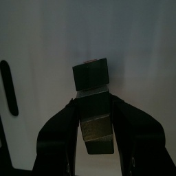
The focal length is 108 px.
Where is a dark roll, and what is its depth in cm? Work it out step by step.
Position in the image: (91, 82)
Edge pixels: (74, 79), (107, 71)
Size in pixels = sqrt((107 - 74)^2 + (79 - 71)^2) = 34 px
Physical size: about 3.3 cm
Distance = focal length * physical size / size in pixels = 108 * 3.3 / 34 = 10.5 cm
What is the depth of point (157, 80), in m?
0.142
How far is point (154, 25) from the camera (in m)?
0.130
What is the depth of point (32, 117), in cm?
18.7
